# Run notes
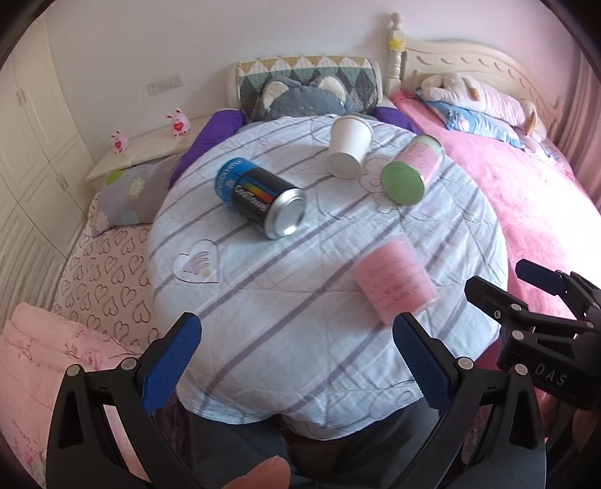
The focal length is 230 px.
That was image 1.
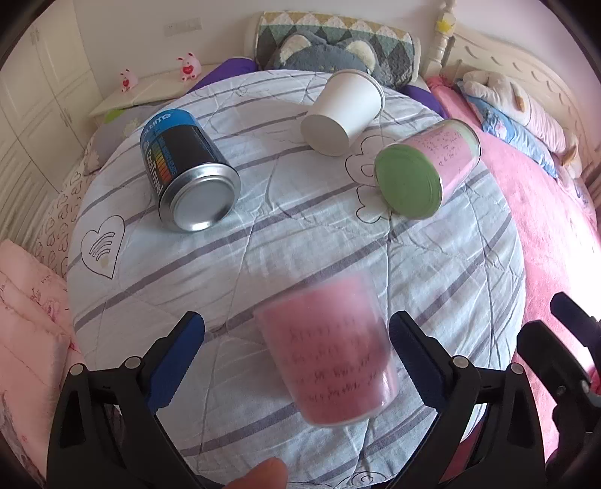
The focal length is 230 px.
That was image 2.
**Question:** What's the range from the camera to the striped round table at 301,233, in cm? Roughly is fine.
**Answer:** 18

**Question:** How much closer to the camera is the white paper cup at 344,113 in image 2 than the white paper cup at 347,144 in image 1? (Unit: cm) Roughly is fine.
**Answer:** 12

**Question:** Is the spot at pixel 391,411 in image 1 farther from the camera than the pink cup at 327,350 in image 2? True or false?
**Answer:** true

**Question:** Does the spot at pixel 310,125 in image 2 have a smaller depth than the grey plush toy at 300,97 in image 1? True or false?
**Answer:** true

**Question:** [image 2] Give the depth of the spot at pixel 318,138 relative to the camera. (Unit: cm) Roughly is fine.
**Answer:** 21

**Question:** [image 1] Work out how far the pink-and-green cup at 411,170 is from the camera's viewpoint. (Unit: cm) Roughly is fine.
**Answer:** 25

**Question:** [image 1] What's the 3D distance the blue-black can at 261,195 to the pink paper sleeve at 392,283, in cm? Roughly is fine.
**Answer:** 16

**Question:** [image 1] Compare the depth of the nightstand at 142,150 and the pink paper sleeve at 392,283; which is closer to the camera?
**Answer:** pink paper sleeve

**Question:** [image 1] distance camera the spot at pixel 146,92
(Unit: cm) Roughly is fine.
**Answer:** 98

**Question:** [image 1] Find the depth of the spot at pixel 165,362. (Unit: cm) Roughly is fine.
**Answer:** 7

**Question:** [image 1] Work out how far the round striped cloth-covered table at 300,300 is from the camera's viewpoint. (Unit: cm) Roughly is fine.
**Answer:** 22

